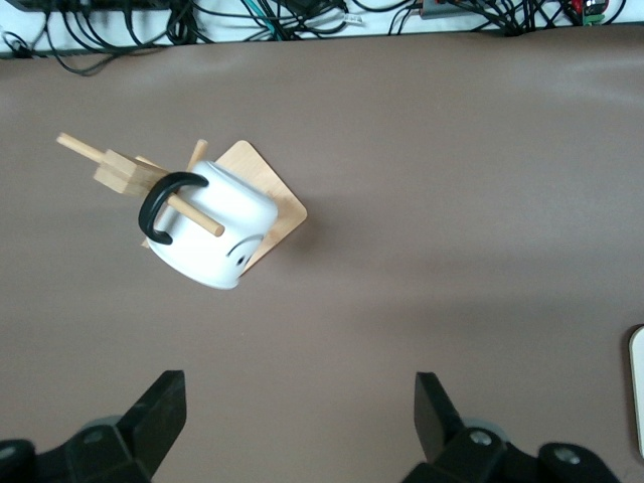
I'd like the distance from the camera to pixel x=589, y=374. Close to 23.3 inches.
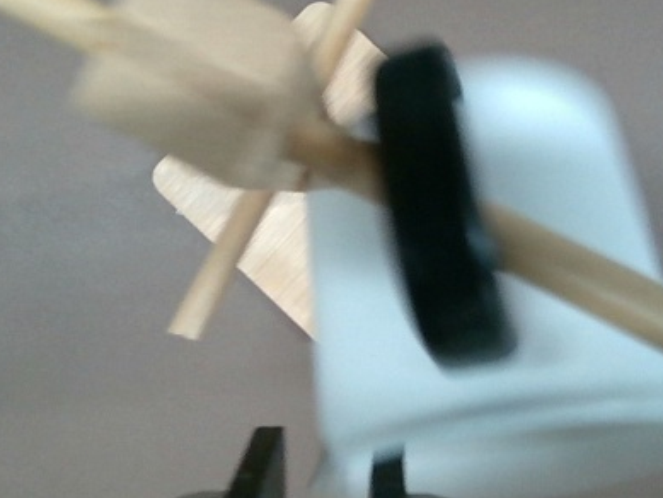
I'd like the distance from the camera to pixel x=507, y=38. Close to 16.4 inches.
